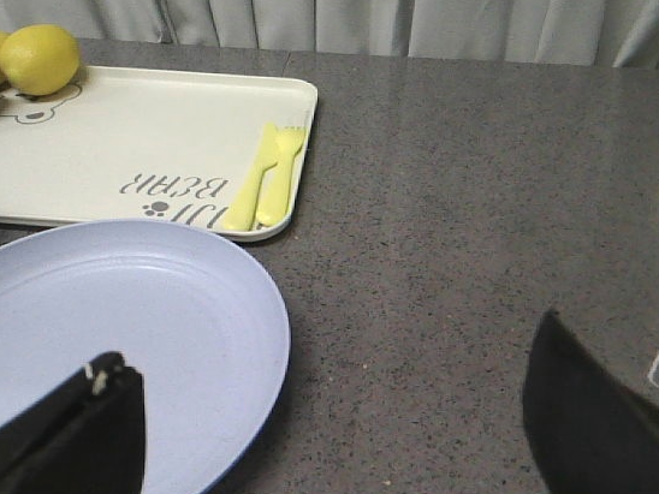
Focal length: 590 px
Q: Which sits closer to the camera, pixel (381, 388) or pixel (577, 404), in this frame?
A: Pixel (577, 404)
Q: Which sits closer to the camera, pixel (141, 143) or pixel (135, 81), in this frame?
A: Pixel (141, 143)
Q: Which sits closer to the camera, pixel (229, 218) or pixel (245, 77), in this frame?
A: Pixel (229, 218)
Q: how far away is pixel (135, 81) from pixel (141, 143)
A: About 13.4 centimeters
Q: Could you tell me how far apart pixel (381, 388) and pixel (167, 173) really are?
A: About 27.2 centimeters
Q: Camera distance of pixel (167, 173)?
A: About 50.2 centimeters
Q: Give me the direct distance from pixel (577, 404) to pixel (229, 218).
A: About 37.9 centimeters
